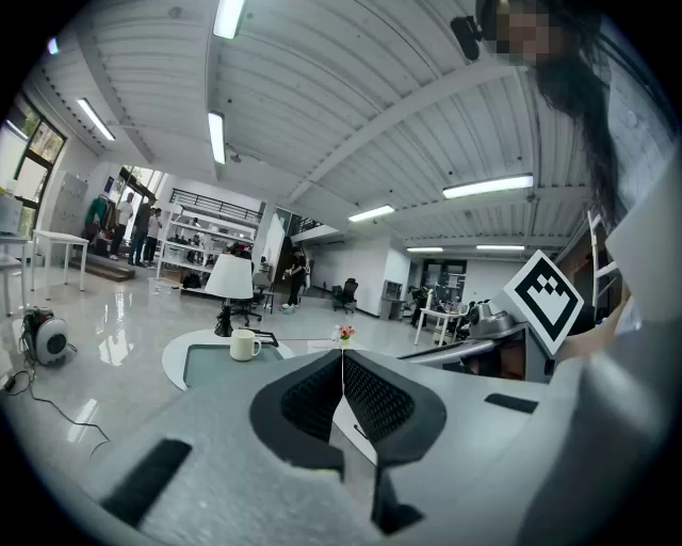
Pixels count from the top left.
(1) In this photo, does the mug at pixel (243, 344) lie less than 32 cm from the point the shot was taken from?
Solution: no
(2) Distance of the spot at pixel (449, 266) relative to the mug at pixel (243, 344)? Answer in cm.
Solution: Just about 654 cm.
(3) Give the depth of the spot at pixel (290, 311) relative to the camera. Answer in cm.
Solution: I'd say 358 cm.
(4) Answer this for the image: the spot at pixel (359, 188) closer to the camera than the spot at pixel (230, 154)?
Solution: no
(5) What's the depth of the spot at pixel (449, 266) in this frame? Answer in cm.
Solution: Somewhere near 535 cm.
